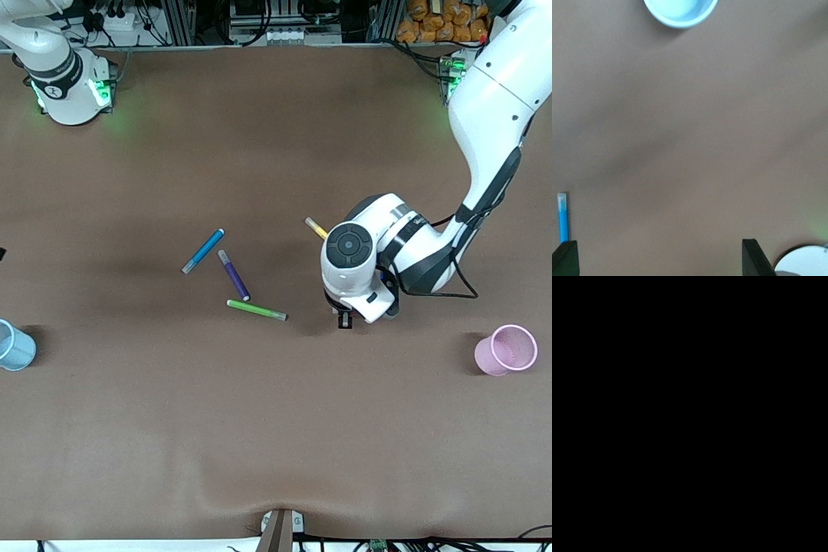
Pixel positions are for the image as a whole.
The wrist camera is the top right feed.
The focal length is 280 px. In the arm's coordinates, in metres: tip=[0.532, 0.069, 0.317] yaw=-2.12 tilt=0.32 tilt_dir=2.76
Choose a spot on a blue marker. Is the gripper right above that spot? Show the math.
Blue marker: at (562, 218)
Going straight down, the gripper lands at: (658, 96)
Offset right in the image: about -0.192 m
Offset up in the image: about -0.229 m
Image right, in the arm's axes = (cos(yaw), sin(yaw)) = (cos(-2.12), sin(-2.12)) = (-0.522, -0.853)
Image up, in the arm's axes = (-sin(yaw), cos(yaw)) = (0.853, -0.522)
Move = offset right * image right + offset up * image up = -0.192 * (-0.522, -0.853) + (-0.229) * (0.853, -0.522) = (-0.095, 0.283) m
New position = tip + move = (0.532, 0.069) + (-0.095, 0.283) = (0.437, 0.352) m
Distance to move = sqrt((-0.095)^2 + 0.283^2) = 0.299 m
Lined up (within 0.02 m)? 0.299 >= 0.02, so no
